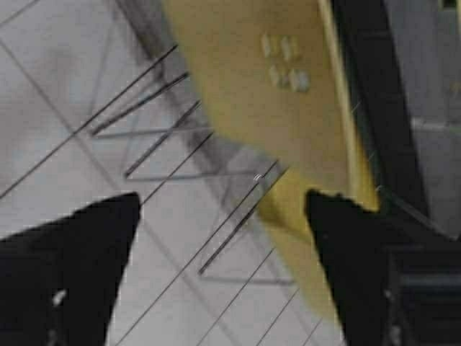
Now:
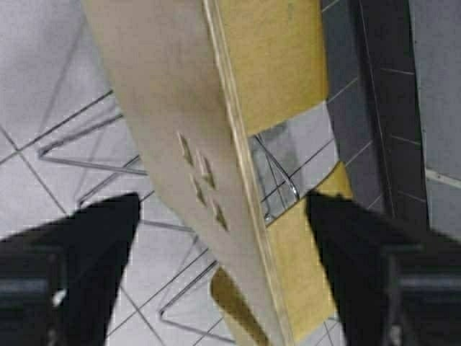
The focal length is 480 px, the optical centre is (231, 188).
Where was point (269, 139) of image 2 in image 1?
hidden
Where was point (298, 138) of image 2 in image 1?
hidden
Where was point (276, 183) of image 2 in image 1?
hidden
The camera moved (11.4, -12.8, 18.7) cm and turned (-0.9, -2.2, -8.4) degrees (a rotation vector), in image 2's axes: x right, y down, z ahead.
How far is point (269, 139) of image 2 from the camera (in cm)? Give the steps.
Match in image 1: hidden, so can't triangulate
Estimated depth ≈ 129.7 cm
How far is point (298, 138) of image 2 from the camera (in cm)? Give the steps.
Match in image 1: hidden, so can't triangulate
Estimated depth ≈ 136.4 cm
